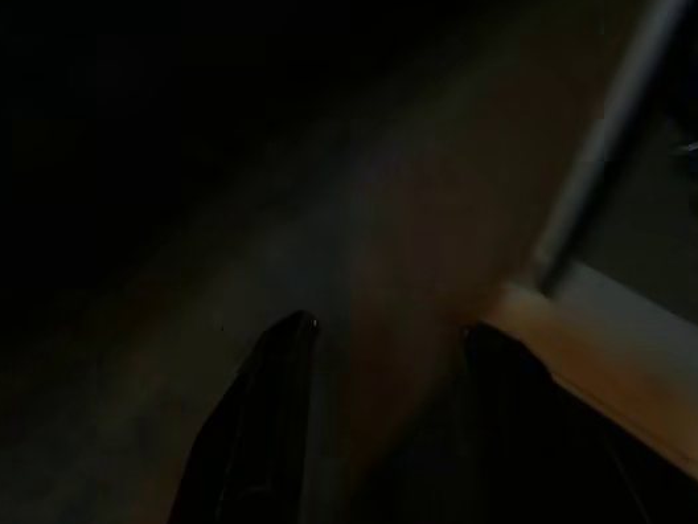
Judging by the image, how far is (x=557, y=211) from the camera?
845mm

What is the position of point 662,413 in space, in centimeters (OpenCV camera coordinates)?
(54.1, 26.1, 91.2)

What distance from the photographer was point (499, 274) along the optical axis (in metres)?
0.715

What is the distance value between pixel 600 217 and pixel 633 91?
20.2 cm

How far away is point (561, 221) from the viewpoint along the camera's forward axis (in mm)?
901

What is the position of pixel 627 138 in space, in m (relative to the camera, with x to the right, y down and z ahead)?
(0.427, -0.190, 0.816)

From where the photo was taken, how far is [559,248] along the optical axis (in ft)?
3.102

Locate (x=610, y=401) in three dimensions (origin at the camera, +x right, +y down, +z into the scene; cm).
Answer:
(45.8, 24.4, 93.1)

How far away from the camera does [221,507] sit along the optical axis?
0.220 ft

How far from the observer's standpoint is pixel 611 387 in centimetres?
94.8

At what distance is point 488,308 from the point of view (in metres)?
0.767

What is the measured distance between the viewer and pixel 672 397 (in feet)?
3.060

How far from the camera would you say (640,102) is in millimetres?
800
